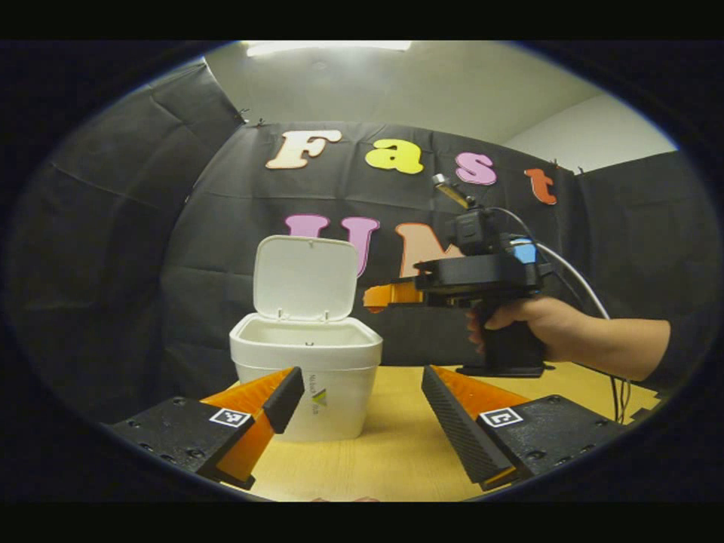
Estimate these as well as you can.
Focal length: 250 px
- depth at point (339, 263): 448 mm
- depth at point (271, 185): 797 mm
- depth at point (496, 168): 832 mm
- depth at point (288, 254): 421 mm
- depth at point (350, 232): 784 mm
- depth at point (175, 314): 687 mm
